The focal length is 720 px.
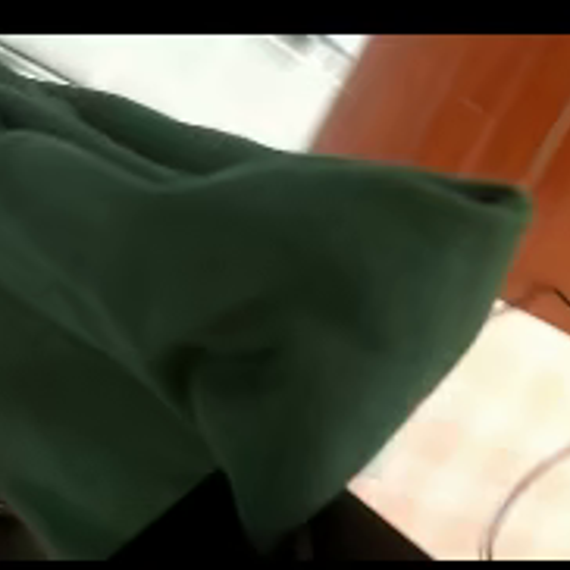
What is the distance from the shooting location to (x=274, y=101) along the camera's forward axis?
0.469 meters

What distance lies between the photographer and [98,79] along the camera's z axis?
1.378 feet

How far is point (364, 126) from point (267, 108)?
7.3 cm

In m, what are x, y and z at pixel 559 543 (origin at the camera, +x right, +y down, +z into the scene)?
(0.259, 0.244, 0.674)

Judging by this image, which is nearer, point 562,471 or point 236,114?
point 236,114

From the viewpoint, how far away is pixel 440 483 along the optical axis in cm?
59.5

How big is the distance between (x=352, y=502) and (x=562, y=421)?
21.46 inches

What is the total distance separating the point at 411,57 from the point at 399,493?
1.089 ft

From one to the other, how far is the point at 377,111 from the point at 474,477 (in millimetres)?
319

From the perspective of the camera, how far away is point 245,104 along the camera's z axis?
46.1 centimetres

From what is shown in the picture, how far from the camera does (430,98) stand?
0.518 metres

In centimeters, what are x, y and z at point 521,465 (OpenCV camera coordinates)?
(20.9, 15.9, 63.2)

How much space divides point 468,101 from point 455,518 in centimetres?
34.2

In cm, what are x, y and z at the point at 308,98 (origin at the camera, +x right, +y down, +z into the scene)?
(1.5, -12.1, 47.8)

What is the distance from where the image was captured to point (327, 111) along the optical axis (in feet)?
1.594

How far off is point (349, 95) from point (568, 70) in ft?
0.610

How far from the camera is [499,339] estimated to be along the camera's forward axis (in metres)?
0.587

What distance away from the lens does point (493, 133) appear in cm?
54.3

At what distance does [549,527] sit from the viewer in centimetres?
66.3
